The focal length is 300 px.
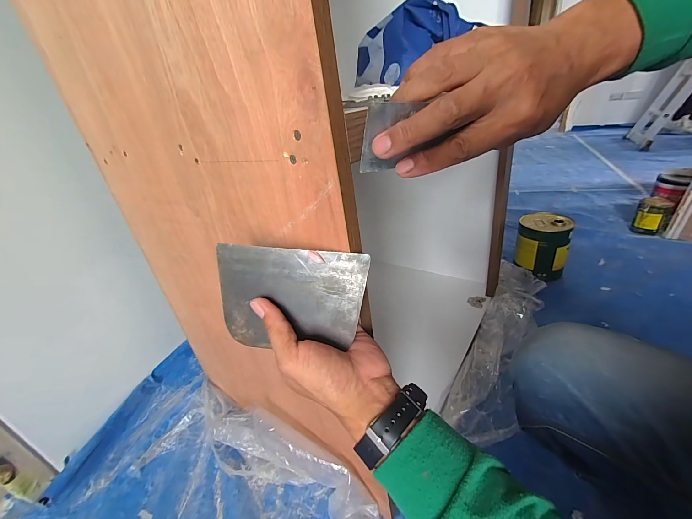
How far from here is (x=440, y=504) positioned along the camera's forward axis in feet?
0.656

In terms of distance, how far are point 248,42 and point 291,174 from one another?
10.2 cm

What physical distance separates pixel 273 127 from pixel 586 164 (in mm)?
2698

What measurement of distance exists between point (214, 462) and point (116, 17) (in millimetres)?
765

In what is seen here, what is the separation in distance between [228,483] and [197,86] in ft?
2.303

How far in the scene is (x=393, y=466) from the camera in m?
0.215

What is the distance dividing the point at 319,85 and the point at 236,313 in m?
0.214

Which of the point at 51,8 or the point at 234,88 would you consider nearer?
the point at 234,88

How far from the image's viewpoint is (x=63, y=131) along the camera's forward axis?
62.5 cm

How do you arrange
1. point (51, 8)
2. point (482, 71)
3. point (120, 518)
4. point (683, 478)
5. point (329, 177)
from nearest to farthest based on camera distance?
point (482, 71), point (329, 177), point (683, 478), point (51, 8), point (120, 518)

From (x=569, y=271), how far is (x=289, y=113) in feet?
4.012

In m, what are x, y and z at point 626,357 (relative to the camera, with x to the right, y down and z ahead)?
(0.313, 0.109, 0.334)

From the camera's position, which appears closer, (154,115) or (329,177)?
(329,177)

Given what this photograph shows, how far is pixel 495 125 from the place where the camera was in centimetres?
21.1

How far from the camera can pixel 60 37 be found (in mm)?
399

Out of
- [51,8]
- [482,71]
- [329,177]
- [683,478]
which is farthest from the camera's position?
[51,8]

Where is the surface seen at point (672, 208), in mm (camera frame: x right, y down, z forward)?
(1288, -200, 1182)

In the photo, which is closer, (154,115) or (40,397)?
(154,115)

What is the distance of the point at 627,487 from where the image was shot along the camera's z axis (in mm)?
314

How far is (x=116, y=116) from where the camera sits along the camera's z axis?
0.416 meters

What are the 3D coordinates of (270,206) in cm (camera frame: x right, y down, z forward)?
(-7.8, -5.5, 31.0)

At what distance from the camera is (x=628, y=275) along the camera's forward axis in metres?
1.031

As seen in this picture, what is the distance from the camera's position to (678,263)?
1.049m
